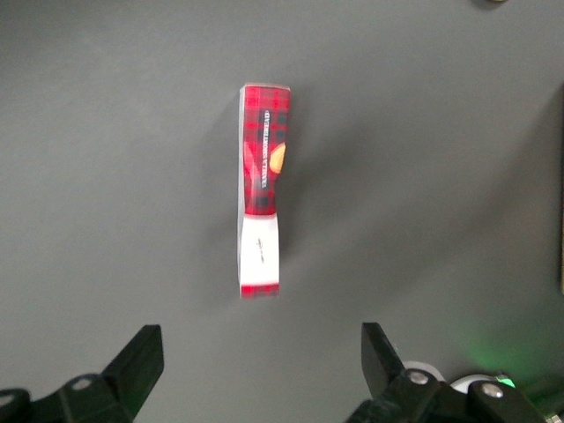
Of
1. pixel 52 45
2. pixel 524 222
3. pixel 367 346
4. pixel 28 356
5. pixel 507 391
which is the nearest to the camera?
pixel 507 391

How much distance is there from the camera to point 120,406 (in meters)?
0.09

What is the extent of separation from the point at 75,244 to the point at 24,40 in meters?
0.22

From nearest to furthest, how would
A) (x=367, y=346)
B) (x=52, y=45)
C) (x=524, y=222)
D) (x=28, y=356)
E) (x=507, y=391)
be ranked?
(x=507, y=391) → (x=367, y=346) → (x=52, y=45) → (x=28, y=356) → (x=524, y=222)

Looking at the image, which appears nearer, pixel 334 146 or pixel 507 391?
pixel 507 391

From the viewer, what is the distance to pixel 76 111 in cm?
36.2

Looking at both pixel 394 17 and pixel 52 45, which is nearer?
pixel 52 45

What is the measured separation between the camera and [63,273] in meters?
0.41

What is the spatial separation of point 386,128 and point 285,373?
1.268 ft

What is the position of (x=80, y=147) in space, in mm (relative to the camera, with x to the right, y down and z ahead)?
(-224, -75, 374)

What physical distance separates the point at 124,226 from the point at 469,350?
22.92 inches

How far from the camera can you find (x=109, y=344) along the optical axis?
0.45 m

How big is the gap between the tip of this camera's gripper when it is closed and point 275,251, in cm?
18.7

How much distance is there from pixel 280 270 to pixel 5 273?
1.081ft

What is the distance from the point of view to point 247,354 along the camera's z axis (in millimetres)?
500

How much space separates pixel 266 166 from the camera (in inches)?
12.47

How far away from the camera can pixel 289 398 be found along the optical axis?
0.54 meters

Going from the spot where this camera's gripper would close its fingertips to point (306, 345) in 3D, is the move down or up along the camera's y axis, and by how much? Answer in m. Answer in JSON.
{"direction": "down", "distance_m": 0.142}

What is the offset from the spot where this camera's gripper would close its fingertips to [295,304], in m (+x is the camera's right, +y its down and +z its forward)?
(0.028, 0.074, 0.326)

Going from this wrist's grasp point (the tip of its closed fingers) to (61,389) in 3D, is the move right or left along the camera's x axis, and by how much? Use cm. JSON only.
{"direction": "left", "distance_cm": 5.5}

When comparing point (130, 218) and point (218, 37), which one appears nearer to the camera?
point (218, 37)

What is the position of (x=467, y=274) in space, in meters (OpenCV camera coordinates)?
(0.287, 0.092, 0.533)

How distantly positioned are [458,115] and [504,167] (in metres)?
0.11

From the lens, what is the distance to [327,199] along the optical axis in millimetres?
449

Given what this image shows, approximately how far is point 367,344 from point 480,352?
58.4 cm

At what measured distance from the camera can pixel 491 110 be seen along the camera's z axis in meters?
0.46

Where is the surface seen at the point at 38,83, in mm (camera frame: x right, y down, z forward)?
(-252, -136, 348)
